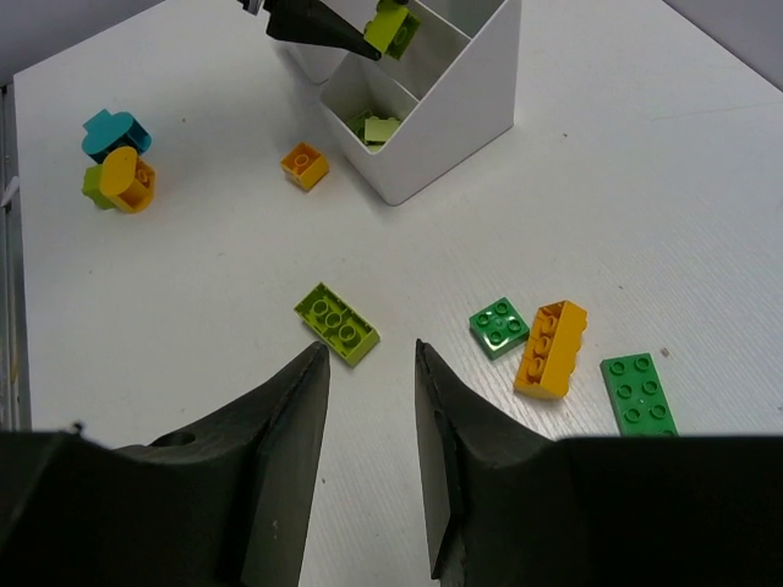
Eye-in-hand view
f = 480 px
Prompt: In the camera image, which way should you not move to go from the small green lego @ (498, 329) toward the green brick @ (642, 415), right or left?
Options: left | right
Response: left

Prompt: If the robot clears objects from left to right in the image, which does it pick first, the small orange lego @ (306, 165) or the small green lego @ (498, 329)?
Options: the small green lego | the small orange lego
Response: the small orange lego

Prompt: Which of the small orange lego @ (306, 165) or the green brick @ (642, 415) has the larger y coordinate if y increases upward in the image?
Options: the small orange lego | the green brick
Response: the small orange lego

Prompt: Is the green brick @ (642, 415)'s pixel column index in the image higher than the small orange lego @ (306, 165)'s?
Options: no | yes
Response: yes

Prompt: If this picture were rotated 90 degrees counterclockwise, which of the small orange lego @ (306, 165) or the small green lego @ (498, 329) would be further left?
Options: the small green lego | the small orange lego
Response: the small orange lego

